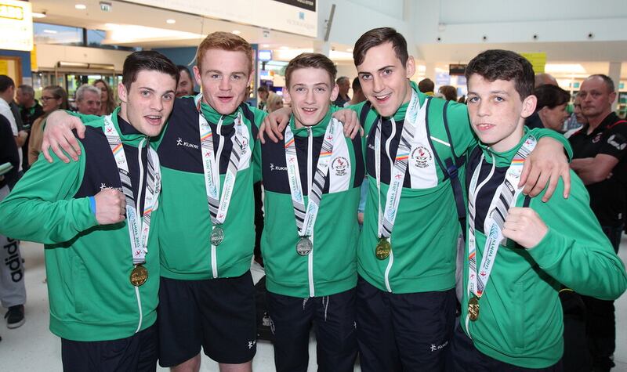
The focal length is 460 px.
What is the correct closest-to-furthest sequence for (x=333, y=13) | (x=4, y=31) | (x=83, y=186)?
1. (x=83, y=186)
2. (x=4, y=31)
3. (x=333, y=13)

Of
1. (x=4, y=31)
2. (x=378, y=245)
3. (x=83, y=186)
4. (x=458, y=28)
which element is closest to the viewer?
(x=83, y=186)

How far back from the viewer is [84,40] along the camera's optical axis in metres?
14.8

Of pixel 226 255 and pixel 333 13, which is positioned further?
pixel 333 13

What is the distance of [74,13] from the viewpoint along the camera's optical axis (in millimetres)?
9477

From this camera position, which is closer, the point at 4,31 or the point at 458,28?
the point at 4,31

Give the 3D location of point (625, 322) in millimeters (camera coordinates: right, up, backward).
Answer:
(2738, -1199, -4070)

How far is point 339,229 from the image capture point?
2348mm

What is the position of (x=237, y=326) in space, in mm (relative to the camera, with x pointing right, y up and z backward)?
(-394, -734, -2410)

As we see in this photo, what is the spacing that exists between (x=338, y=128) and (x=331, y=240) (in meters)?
0.58

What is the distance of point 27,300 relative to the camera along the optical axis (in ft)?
13.9

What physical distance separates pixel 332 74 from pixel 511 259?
1.32 meters

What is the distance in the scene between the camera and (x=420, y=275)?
2.18m

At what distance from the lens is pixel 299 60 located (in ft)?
7.97

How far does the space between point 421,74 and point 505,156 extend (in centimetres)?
2205

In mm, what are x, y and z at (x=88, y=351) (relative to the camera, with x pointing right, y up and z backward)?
(-900, -663, -1856)

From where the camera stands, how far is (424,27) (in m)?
18.3

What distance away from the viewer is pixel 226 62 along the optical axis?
232 centimetres

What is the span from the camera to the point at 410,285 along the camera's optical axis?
2182mm

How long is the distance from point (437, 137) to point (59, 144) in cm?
159

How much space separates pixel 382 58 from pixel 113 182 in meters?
1.34

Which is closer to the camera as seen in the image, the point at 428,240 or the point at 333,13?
the point at 428,240

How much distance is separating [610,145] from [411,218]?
191 centimetres
